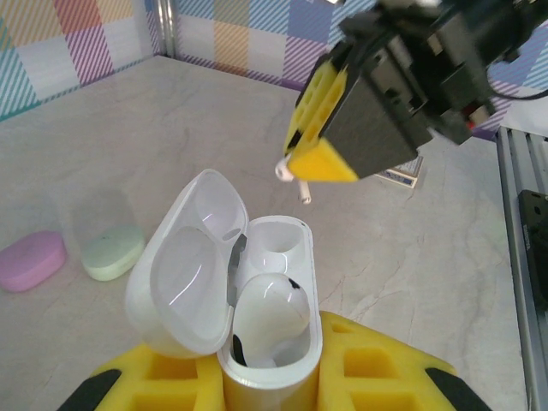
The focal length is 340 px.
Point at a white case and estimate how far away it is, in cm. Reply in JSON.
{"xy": [187, 287], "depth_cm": 6.5}
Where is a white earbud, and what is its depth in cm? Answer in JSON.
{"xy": [267, 316], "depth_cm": 6.3}
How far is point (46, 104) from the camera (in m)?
0.552
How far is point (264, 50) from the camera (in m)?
0.731
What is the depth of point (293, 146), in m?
0.211
